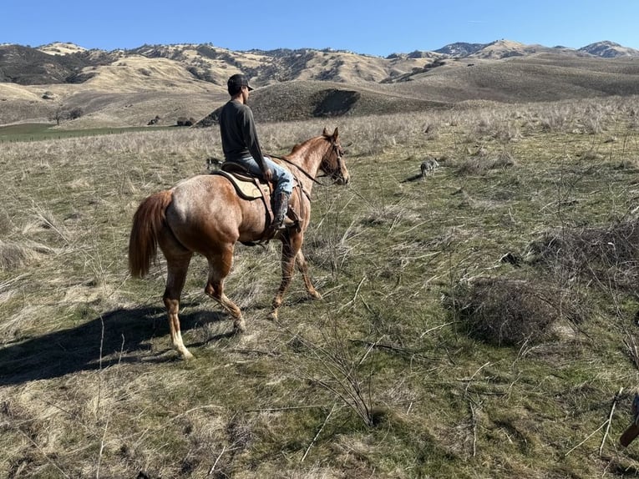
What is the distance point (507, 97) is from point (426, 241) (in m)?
67.6

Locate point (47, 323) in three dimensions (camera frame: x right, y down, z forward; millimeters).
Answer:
(-3586, 1106, 5418)

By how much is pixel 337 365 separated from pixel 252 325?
171 cm

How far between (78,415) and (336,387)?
226 cm

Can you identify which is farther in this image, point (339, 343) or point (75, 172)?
point (75, 172)

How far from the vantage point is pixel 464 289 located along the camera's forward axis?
5154 millimetres

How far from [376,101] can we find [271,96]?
18620 mm

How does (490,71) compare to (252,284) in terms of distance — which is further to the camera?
(490,71)

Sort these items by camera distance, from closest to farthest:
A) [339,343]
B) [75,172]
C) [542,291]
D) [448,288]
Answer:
1. [339,343]
2. [542,291]
3. [448,288]
4. [75,172]

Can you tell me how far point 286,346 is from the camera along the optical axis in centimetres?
446

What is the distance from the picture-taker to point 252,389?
3837 millimetres

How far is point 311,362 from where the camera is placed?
4156mm

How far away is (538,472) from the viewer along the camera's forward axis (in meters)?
2.74

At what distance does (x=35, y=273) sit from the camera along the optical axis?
701cm

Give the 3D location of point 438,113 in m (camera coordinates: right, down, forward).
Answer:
(9.59, -10.23, 33.21)

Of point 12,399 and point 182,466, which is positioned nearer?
point 182,466

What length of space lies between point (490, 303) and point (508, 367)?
2.72ft

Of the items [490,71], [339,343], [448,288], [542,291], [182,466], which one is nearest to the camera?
[182,466]

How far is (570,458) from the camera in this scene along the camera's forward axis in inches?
111

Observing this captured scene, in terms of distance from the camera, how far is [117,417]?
140 inches

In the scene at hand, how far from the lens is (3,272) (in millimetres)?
7108

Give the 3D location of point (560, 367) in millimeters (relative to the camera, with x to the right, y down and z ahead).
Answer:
(2176, 1159, 3714)

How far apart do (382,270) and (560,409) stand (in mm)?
2998
